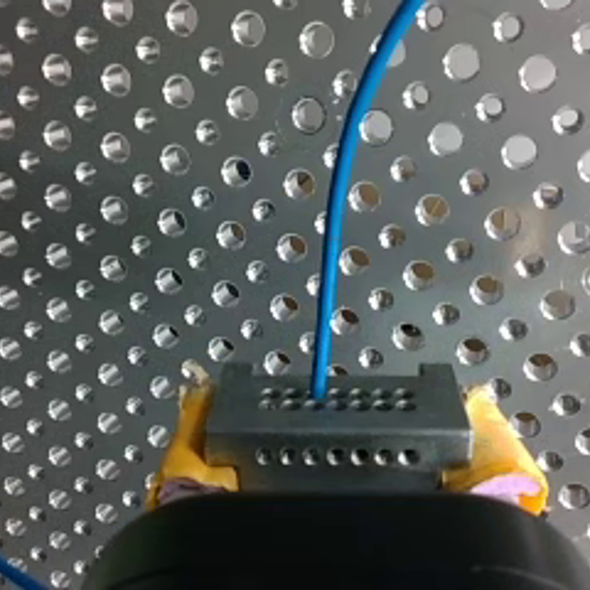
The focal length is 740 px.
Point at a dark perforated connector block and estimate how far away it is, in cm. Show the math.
Location: (369, 438)
Edge pixels: (207, 427), (468, 427)
Apparent size = 468 − 207 = 261 px
Physical size ≈ 4.1 cm
Distance from the camera = focal length × physical size ÷ apparent size = 740 × 4.1 ÷ 261 = 11.6 cm
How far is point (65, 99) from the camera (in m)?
0.229
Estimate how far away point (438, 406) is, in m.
0.121
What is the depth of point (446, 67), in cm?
19.8
